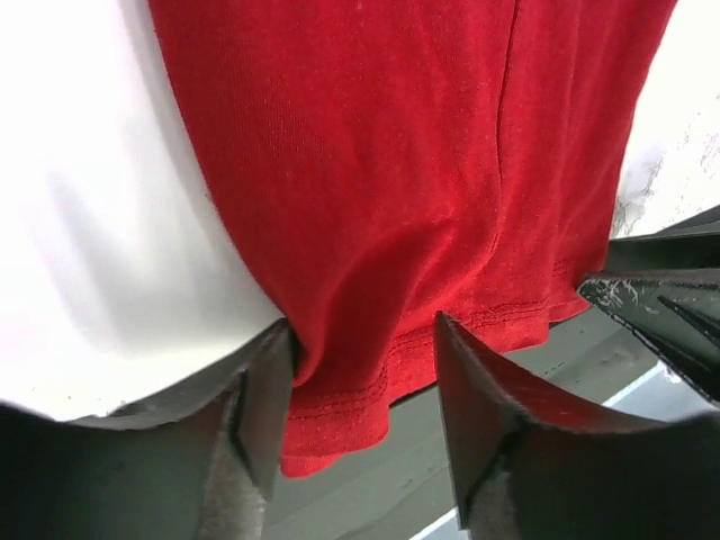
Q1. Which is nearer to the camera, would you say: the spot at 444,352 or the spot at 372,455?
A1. The spot at 444,352.

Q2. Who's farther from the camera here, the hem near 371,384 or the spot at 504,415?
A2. The hem near 371,384.

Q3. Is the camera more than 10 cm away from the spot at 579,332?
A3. Yes.

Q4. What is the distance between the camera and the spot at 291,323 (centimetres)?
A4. 14.1 cm.

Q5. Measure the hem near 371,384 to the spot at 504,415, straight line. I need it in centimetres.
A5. 8.1 cm.

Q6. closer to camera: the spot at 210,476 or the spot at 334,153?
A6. The spot at 210,476.

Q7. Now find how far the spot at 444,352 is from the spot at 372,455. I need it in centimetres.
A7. 10.2 cm.

